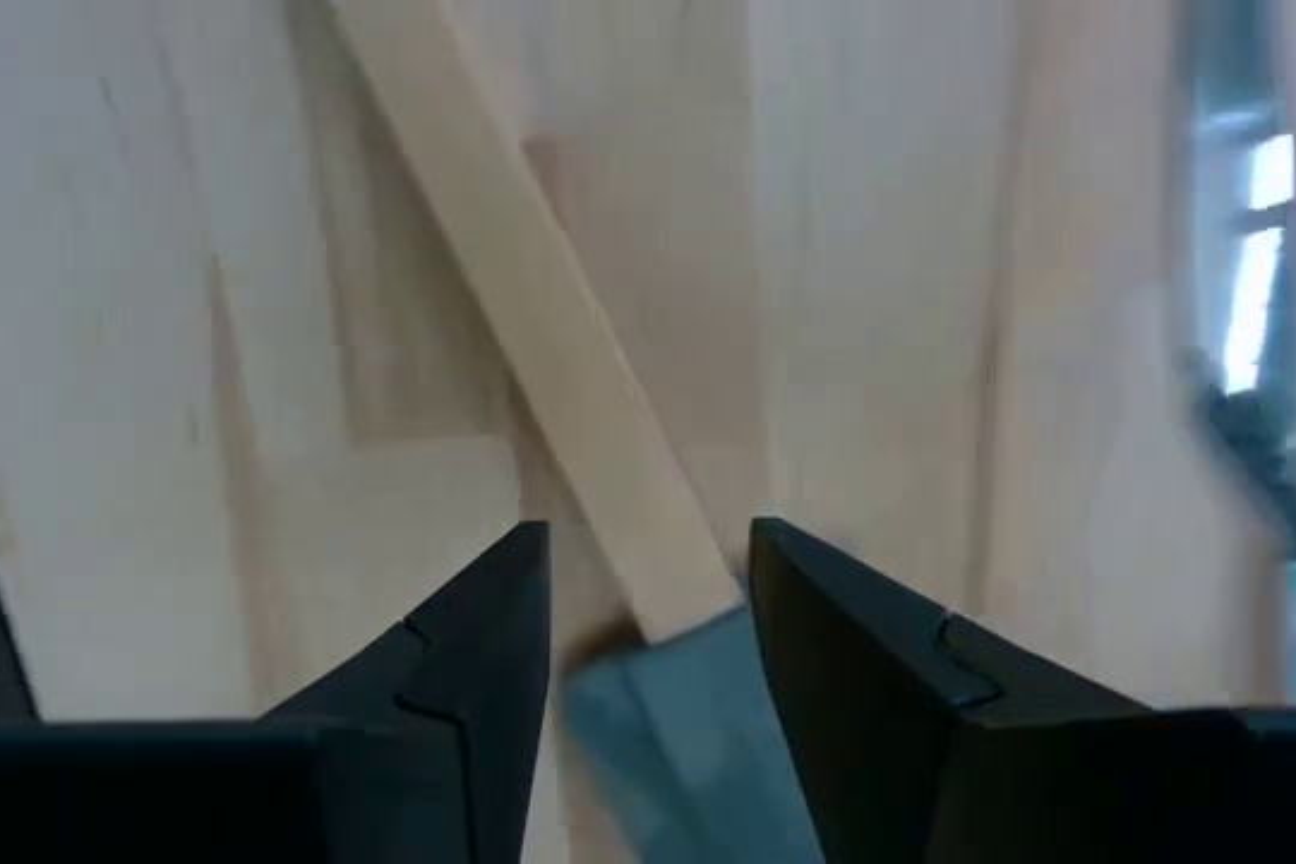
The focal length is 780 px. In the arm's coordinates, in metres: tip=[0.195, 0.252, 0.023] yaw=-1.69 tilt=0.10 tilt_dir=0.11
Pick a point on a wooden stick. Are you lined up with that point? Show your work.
Wooden stick: at (512, 248)
Going straight down, the gripper lands at: (653, 484)
Error right in the image ≈ -0.024 m
Error up in the image ≈ 0.041 m
Image right, in the arm's axes = (cos(yaw), sin(yaw)) = (cos(-1.69), sin(-1.69)) = (-0.119, -0.993)
Image up, in the arm's axes = (-sin(yaw), cos(yaw)) = (0.993, -0.119)
Move = error right * image right + error up * image up = -0.024 * (-0.119, -0.993) + 0.041 * (0.993, -0.119) = (0.044, 0.019) m
Target = tip + move = (0.195, 0.252) + (0.044, 0.019) = (0.239, 0.271) m
Length of the move = sqrt(0.044^2 + 0.019^2) = 0.048 m
Lined up (within 0.02 m)? 0.048 >= 0.02, so no
